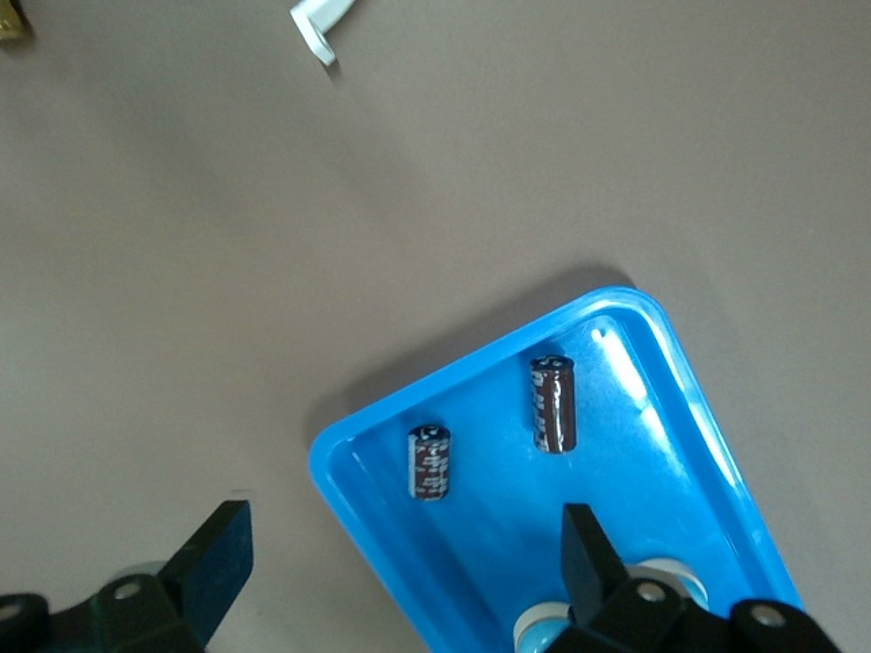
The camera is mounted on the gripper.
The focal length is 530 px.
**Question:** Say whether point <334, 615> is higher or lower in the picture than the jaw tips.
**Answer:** lower

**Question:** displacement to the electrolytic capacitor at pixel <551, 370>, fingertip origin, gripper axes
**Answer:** right 0.082m, then up 0.022m, then forward 0.178m

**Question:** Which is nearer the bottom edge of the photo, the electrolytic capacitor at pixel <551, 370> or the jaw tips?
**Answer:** the jaw tips

